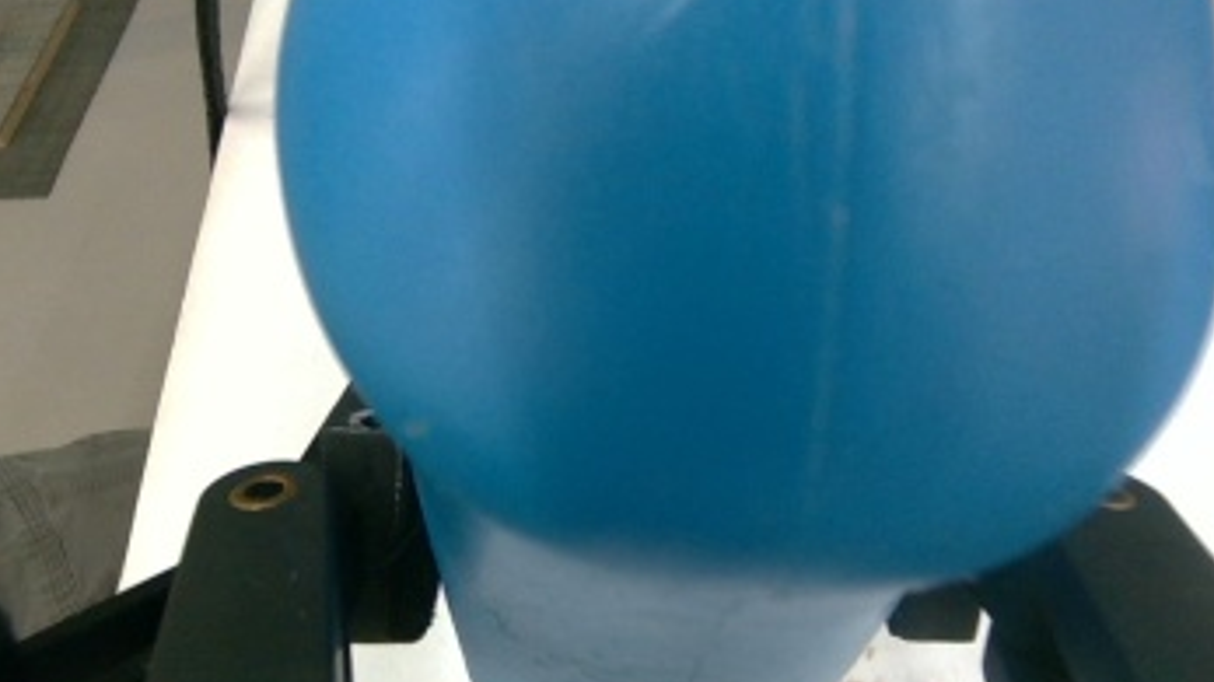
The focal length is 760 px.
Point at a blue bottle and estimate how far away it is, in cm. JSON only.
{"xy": [753, 190], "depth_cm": 4.4}
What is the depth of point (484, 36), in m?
0.044
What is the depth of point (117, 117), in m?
1.335
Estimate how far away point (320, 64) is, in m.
0.050
